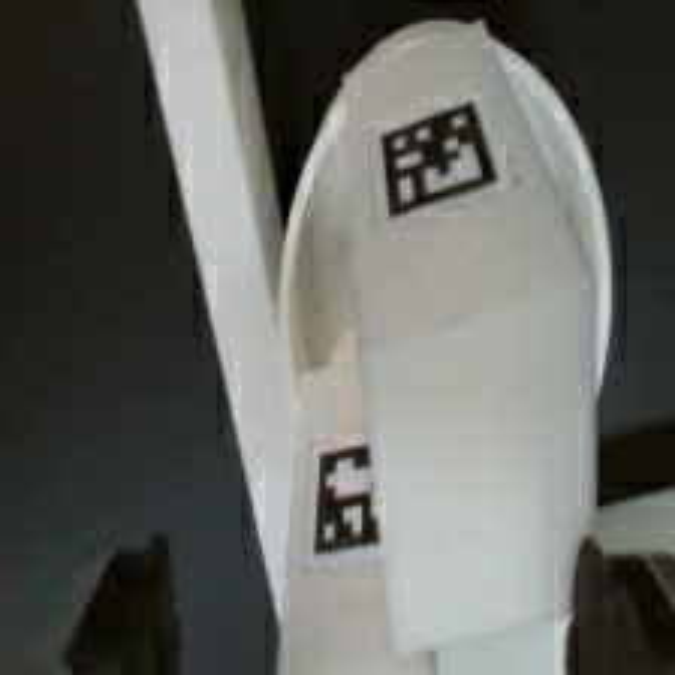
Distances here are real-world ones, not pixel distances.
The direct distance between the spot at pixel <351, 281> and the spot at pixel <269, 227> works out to 3.3 cm.
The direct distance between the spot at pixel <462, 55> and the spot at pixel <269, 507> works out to 10.6 cm.
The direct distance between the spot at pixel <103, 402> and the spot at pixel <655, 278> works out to 21.7 cm.
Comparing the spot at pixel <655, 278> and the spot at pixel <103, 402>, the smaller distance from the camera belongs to the spot at pixel <655, 278>.
